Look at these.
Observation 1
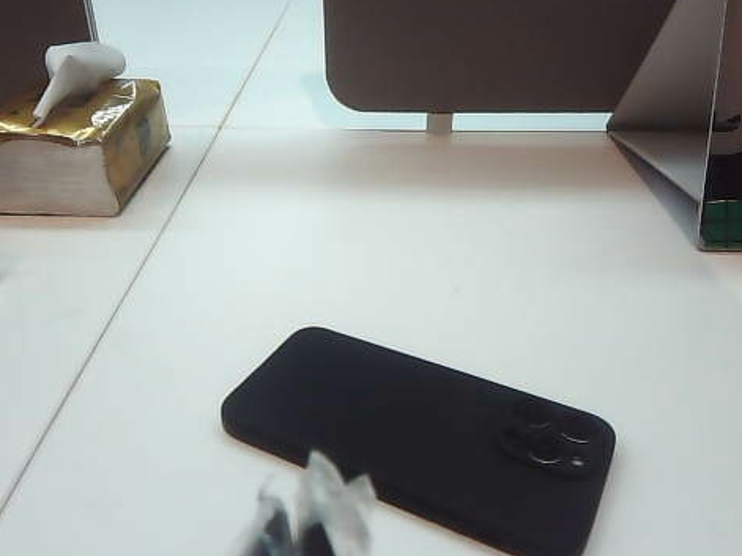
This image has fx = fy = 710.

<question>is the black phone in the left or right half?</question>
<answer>right</answer>
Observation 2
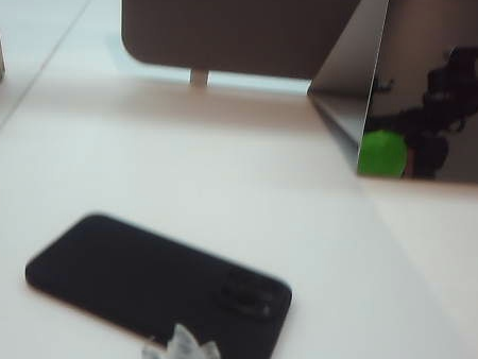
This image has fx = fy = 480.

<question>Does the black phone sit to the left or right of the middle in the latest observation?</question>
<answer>left</answer>
